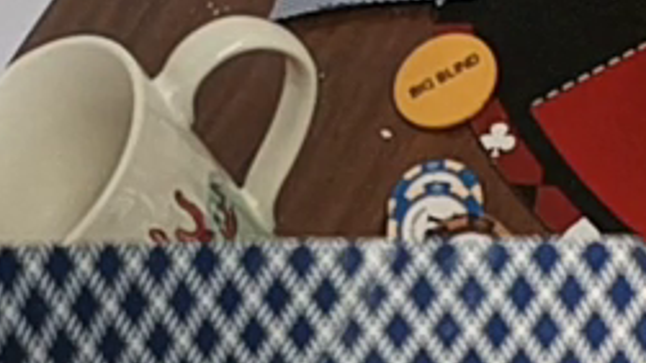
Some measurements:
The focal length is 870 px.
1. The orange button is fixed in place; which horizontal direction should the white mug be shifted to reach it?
right
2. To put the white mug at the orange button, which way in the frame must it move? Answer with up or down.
up
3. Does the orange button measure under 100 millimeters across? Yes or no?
Yes
